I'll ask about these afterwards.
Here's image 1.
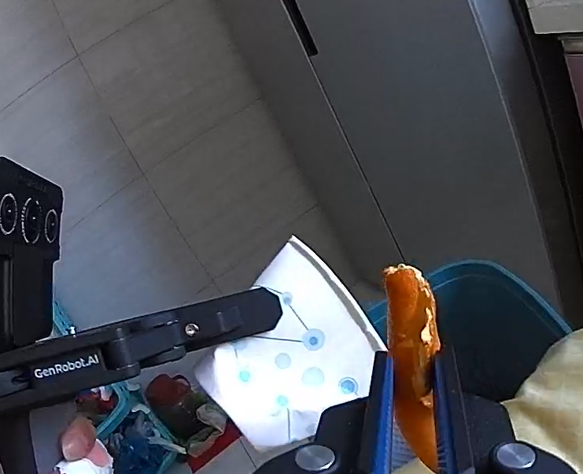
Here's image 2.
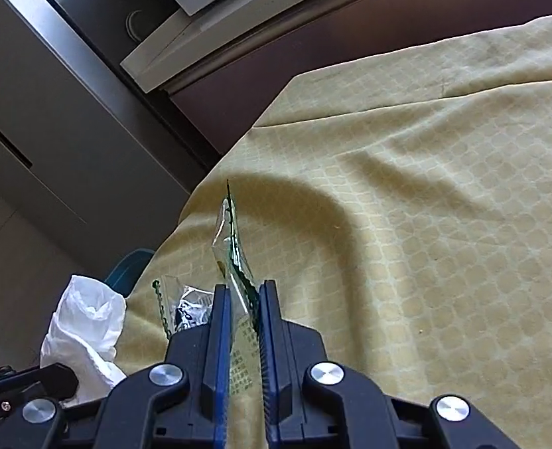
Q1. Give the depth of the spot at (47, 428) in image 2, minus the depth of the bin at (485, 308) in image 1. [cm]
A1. -33.8 cm

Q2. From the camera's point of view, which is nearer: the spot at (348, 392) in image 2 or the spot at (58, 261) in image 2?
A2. the spot at (348, 392) in image 2

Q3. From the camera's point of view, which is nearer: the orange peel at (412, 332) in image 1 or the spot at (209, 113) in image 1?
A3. the orange peel at (412, 332) in image 1

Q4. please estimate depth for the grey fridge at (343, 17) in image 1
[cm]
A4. 81.3 cm

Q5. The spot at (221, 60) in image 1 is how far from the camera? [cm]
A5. 136.8 cm

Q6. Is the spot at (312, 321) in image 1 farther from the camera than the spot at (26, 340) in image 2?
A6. nope

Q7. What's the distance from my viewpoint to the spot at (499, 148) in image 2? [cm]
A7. 21.2 cm

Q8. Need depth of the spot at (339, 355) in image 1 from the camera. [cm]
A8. 20.7 cm

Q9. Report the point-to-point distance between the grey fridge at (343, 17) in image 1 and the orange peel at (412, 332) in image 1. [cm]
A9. 81.4 cm

